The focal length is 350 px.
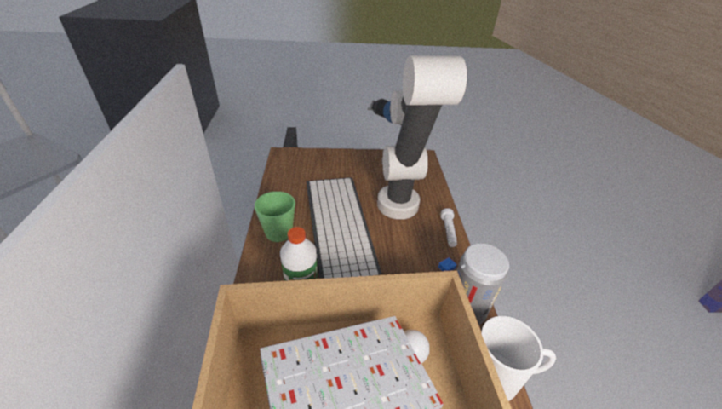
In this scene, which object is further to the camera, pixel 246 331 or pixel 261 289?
pixel 246 331

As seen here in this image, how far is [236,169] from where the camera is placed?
240.6 cm

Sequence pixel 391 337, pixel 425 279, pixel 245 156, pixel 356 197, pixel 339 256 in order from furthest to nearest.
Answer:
pixel 245 156 > pixel 356 197 > pixel 339 256 > pixel 425 279 > pixel 391 337

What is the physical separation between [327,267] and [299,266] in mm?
127

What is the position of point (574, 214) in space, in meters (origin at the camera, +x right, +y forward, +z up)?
(1.333, 2.217, -0.061)

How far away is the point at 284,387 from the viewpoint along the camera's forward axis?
47.1cm

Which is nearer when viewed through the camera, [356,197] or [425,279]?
[425,279]

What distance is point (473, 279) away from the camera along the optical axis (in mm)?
595

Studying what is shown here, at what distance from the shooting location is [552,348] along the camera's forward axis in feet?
5.013

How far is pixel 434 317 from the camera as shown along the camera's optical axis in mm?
683

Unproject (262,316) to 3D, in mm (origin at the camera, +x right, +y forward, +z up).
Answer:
(-174, 629, -199)

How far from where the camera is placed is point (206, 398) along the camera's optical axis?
458 mm

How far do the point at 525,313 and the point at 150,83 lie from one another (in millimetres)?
2578

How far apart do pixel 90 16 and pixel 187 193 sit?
73.29 inches

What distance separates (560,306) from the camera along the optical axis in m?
1.692

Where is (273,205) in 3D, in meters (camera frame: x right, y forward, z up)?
(-0.204, 0.829, -0.003)

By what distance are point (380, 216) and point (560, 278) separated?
138.9 centimetres

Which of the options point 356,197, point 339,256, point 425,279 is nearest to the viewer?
point 425,279

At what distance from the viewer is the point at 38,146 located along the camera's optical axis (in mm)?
1686

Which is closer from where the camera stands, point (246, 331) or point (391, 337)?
point (391, 337)

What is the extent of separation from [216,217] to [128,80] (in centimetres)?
168.0

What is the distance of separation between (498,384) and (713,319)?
1.928 m

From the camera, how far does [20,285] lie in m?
0.465
